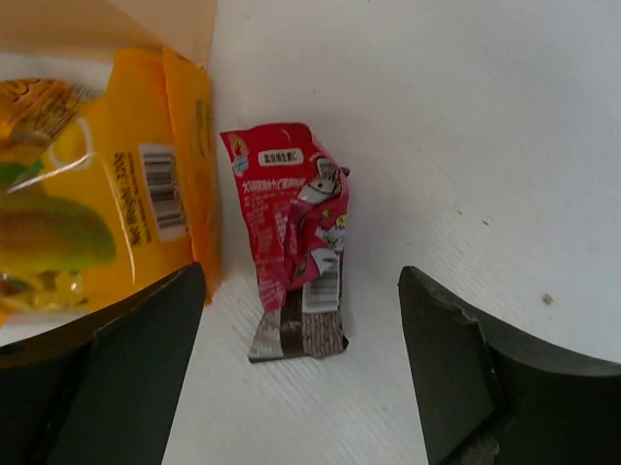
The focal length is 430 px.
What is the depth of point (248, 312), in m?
0.267
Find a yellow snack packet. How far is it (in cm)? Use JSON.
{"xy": [93, 197], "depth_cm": 18.8}
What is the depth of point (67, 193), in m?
0.188
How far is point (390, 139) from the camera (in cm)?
25.4
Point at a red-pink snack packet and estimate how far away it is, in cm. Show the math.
Pixel: (290, 184)
Edge pixels: (280, 124), (309, 354)
Apparent size = √((309 − 280)² + (354 − 124)²) = 232 px
Real size ≈ 12.6 cm
Distance from the camera = focal length × real size ÷ apparent size = 430 × 12.6 ÷ 232 = 23.4 cm
